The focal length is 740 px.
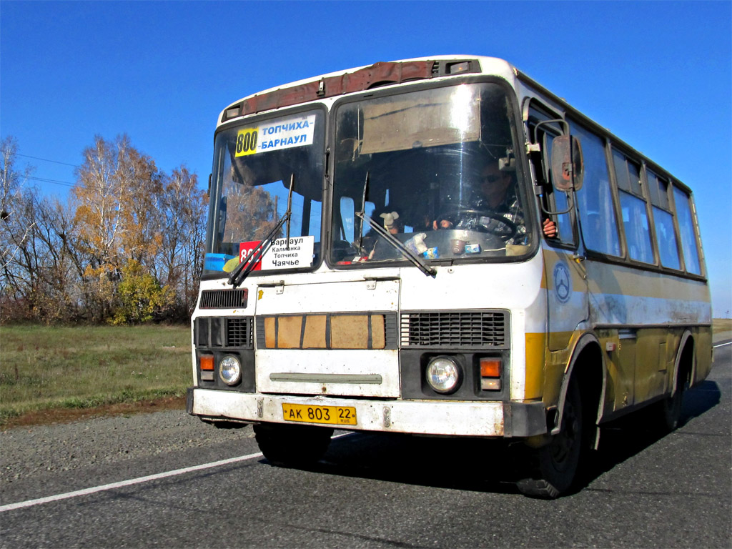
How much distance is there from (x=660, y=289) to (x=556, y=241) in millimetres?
3211

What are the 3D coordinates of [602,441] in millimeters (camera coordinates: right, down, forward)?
(2591, 1831, 8133)

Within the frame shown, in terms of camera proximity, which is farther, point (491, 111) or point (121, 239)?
point (121, 239)

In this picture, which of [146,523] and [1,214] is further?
[1,214]

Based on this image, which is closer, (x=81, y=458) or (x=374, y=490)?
(x=374, y=490)

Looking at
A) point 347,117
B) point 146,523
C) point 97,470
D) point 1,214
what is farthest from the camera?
point 1,214

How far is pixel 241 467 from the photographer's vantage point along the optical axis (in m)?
6.53

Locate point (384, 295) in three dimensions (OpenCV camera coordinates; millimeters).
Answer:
(125, 145, 5102)

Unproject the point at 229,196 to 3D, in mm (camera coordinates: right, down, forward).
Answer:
(-1149, -657, 6223)

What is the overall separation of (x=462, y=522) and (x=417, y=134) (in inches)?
104

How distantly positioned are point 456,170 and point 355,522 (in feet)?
7.97

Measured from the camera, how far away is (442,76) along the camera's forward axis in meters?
5.26

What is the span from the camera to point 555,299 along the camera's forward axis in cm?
513

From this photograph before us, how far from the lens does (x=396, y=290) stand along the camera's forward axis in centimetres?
507

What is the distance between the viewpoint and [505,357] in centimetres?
476

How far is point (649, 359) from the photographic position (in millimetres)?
7340

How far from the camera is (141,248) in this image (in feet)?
166

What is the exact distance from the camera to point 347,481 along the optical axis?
19.5 feet

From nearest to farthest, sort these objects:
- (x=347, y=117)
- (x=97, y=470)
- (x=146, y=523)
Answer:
(x=146, y=523), (x=347, y=117), (x=97, y=470)

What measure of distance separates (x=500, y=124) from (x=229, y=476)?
356 centimetres

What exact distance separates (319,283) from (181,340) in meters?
30.4

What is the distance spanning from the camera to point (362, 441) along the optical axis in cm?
794

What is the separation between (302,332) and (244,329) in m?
0.55
